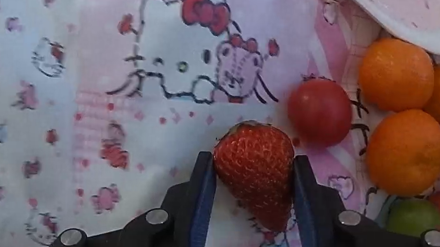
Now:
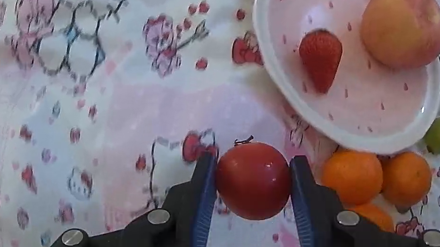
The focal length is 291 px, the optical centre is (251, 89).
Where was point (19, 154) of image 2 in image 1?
out of view
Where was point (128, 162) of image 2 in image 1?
[110, 24]
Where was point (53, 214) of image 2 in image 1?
[12, 99]
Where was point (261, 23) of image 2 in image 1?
out of view
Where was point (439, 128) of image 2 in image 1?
out of view
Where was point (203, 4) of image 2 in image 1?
out of view
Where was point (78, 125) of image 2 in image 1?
out of view
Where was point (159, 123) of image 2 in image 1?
out of view
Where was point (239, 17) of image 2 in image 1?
out of view
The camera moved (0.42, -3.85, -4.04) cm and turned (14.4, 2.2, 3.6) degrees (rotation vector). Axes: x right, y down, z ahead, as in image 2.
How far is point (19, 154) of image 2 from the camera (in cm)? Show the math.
In image 1: out of view, so can't triangulate
Estimated depth ≈ 13.1 cm
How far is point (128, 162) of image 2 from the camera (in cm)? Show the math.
In image 1: (110, 24)
Lens distortion: too large to triangulate
Estimated depth ≈ 15.7 cm
